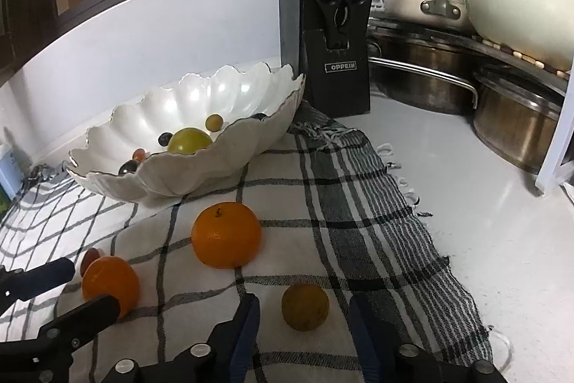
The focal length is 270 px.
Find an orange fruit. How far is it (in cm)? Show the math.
Location: (227, 231)
Opposite edges: (226, 201), (226, 268)
Size in pixels = 268 - 201 = 67 px
Actual size ~ 4.2 cm
Distance = focal length * actual size / size in pixels = 270 * 4.2 / 67 = 16.9 cm
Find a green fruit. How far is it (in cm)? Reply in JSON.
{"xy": [186, 140], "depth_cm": 21.4}
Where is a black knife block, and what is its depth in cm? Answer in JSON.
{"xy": [337, 76], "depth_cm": 28.7}
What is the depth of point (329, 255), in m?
0.174
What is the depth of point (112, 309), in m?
0.115
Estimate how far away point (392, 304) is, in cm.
14.5
